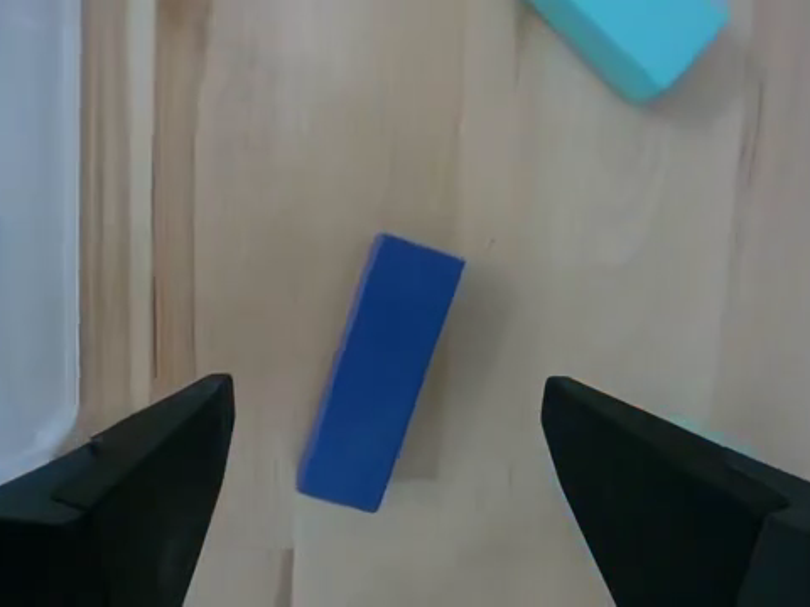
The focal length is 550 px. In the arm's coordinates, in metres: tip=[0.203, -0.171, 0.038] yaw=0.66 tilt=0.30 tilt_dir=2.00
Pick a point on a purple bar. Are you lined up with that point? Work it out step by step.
Purple bar: pixel (382, 371)
Going straight down, the gripper lands at: (375, 368)
Gap right in the image ≈ 0.002 m
Gap up in the image ≈ -0.001 m
Image right, in the arm's axes = (cos(yaw), sin(yaw)) = (cos(0.66), sin(0.66)) = (0.790, 0.613)
Image up, in the arm's axes = (-sin(yaw), cos(yaw)) = (-0.613, 0.790)
Move = gap right × image right + gap up × image up = 0.002 × (0.790, 0.613) + (-0.001) × (-0.613, 0.790) = (0.002, 0.000) m
New position = tip + move = (0.203, -0.171) + (0.002, 0.000) = (0.205, -0.171) m
Distance to move = √(0.002² + 0.000²) = 0.002 m
Lined up (within 0.02 m)? 0.002 < 0.02, so yes
